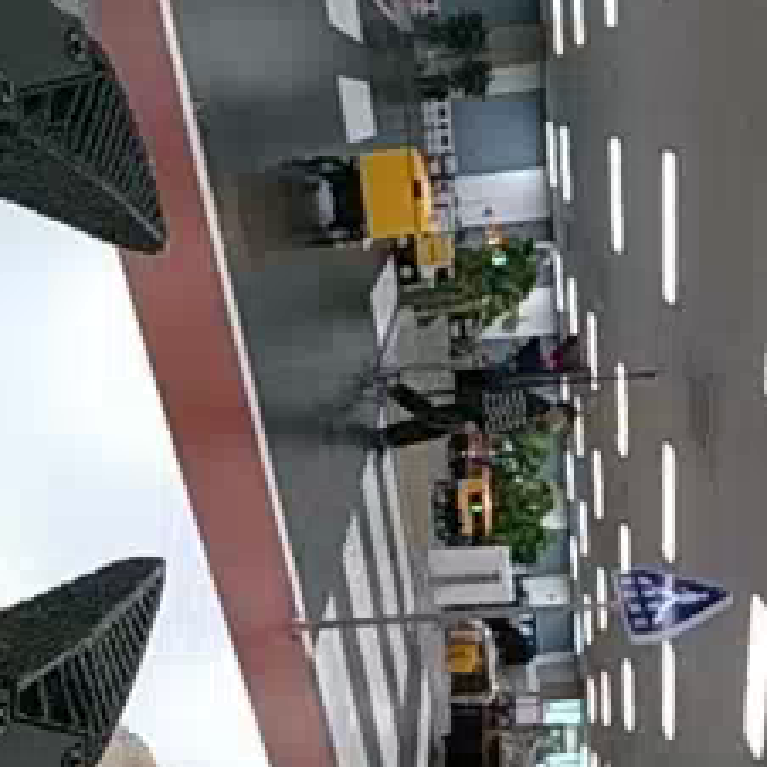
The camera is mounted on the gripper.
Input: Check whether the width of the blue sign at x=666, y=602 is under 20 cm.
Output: no
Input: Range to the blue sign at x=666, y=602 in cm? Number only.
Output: 330
